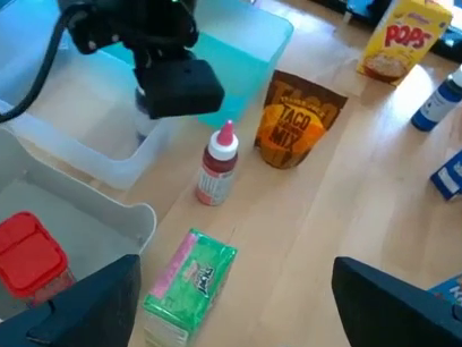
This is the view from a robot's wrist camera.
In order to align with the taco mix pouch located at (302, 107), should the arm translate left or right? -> Right
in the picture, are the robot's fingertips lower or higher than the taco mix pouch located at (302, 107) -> Lower
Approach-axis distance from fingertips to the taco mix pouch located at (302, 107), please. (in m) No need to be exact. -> 0.31 m
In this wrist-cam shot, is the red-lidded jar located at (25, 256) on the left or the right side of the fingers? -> Left
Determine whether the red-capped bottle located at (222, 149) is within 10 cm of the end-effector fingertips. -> No
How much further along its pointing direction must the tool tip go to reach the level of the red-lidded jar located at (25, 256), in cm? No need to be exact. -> 16 cm
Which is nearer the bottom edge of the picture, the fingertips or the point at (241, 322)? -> The point at (241, 322)
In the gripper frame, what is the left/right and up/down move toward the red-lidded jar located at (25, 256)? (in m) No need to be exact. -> Left by 0.15 m; down by 0.08 m
